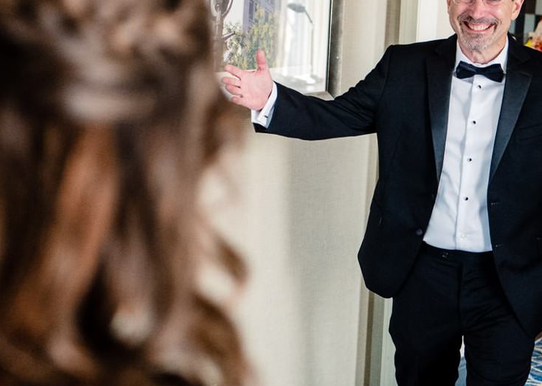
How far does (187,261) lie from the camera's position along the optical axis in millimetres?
779

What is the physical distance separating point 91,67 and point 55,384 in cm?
22

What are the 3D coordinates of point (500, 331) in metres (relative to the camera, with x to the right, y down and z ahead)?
(0.61, 0.37, 2.90)

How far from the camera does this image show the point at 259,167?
3069 millimetres

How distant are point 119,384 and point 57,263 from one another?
10 cm

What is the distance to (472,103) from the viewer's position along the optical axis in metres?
2.89

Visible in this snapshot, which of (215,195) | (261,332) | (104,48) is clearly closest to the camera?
(104,48)

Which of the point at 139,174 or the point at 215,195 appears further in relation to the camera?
the point at 215,195

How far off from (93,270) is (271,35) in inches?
91.7

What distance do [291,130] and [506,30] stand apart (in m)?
0.62

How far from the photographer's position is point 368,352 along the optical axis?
3.72 m

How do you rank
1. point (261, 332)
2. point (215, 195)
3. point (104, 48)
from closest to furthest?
point (104, 48)
point (215, 195)
point (261, 332)

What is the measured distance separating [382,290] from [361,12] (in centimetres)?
88

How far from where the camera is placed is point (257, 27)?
9.71 ft

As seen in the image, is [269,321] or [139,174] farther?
[269,321]

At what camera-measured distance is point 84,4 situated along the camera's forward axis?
2.45 feet

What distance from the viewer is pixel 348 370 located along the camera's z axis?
364 cm

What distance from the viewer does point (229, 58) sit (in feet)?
9.44

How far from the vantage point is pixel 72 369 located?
0.76 metres

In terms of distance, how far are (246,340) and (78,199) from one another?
238 centimetres

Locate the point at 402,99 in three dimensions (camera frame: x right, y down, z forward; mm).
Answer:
(356, -251, 2965)

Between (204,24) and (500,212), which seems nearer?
(204,24)

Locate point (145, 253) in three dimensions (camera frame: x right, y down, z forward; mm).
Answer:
(-87, 42, 754)
